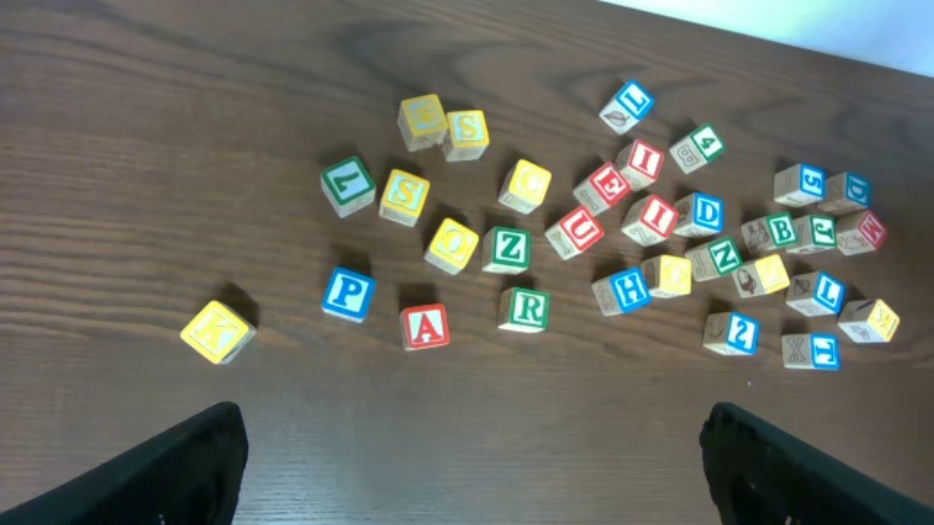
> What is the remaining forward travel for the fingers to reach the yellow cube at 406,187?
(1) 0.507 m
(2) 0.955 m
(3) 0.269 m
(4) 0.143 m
3
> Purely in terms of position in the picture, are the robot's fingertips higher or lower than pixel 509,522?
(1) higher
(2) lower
1
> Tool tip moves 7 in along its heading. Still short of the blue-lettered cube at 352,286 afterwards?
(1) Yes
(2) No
1
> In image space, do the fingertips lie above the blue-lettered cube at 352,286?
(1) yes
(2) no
2
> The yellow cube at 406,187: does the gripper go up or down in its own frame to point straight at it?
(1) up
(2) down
2
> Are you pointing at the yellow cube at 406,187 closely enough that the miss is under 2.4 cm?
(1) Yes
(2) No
2
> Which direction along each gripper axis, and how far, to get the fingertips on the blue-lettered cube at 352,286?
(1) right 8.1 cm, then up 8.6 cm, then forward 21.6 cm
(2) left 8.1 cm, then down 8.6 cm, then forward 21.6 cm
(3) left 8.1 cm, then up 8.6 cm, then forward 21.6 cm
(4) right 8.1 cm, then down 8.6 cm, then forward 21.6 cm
2
